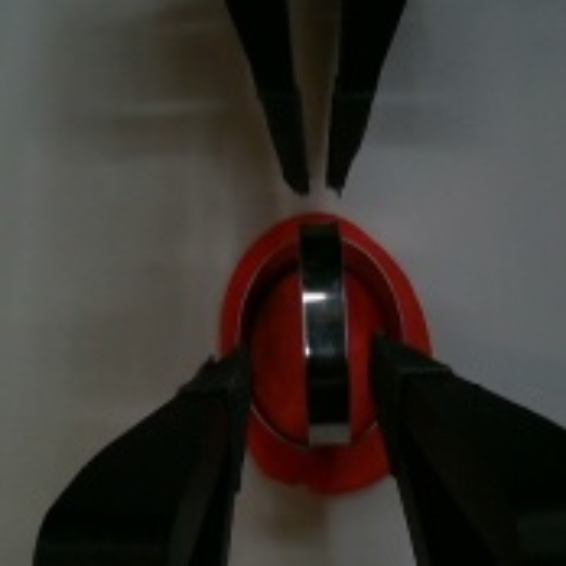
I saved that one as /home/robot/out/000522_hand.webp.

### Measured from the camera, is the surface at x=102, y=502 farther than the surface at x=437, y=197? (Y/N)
N

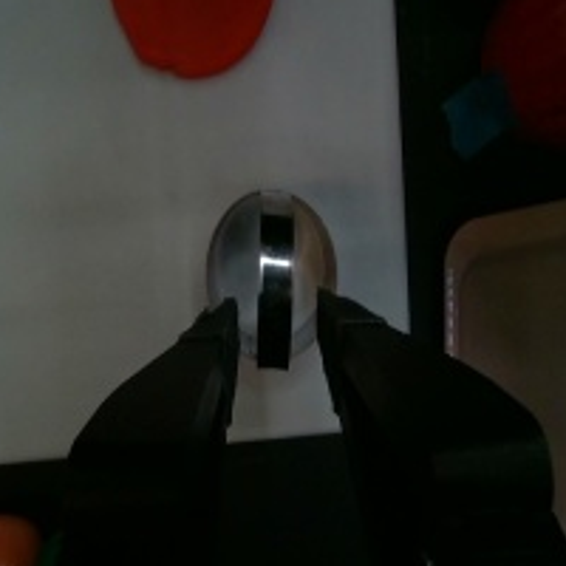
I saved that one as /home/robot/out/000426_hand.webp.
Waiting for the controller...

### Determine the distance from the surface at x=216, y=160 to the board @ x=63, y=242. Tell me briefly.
Roughly 0.085 m in a straight line.

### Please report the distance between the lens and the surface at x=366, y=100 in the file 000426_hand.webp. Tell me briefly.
0.224 m, roughly.

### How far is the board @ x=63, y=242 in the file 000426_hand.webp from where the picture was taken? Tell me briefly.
Around 0.220 m.

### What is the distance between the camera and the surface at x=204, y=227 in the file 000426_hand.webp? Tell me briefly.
Around 0.223 m.

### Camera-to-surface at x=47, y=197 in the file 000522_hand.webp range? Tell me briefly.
It's 0.220 m away.

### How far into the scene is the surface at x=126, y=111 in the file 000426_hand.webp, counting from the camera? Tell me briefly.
0.218 m.

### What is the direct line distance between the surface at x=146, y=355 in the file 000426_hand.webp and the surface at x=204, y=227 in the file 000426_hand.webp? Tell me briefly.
Around 0.058 m.

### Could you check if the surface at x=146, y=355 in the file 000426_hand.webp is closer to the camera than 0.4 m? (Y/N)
Y

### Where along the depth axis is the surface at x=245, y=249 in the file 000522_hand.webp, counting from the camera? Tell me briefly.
Close to 0.212 m.

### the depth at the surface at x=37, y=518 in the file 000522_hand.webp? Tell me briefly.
Roughly 0.197 m.

